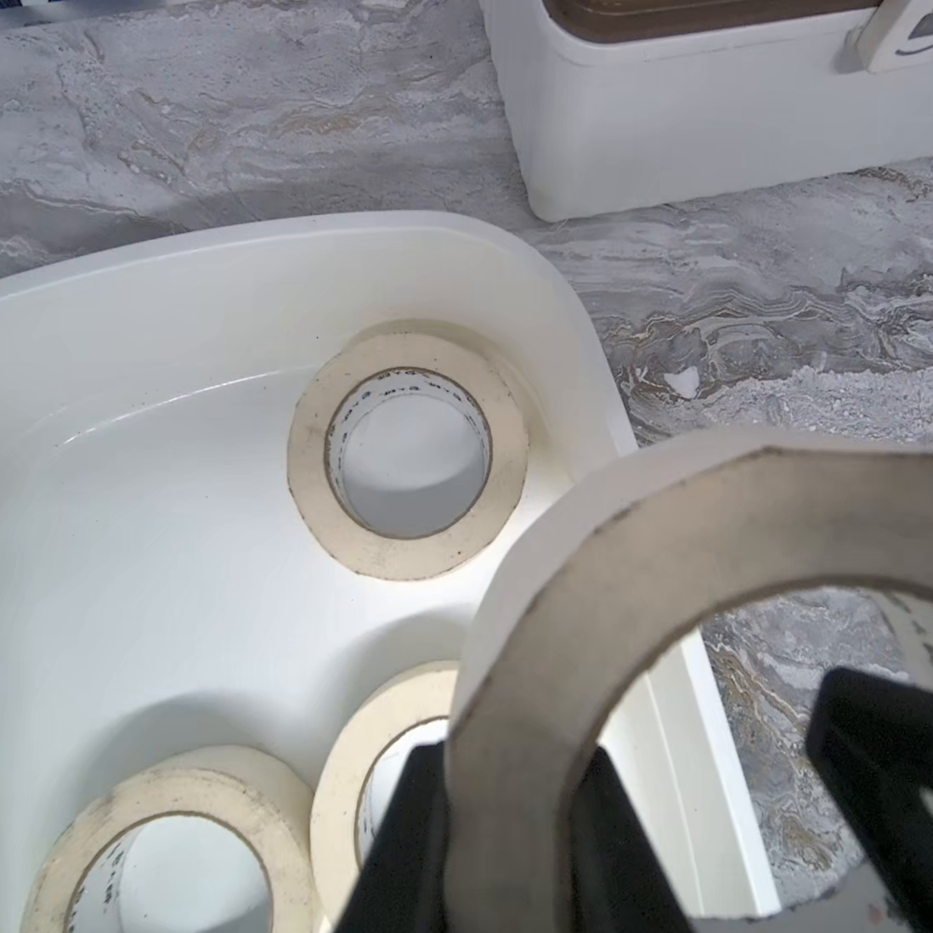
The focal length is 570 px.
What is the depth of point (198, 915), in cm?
26.1
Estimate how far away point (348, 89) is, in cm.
35.8
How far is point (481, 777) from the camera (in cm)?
6.5
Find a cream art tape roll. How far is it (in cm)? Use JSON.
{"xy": [232, 786], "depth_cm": 24.1}
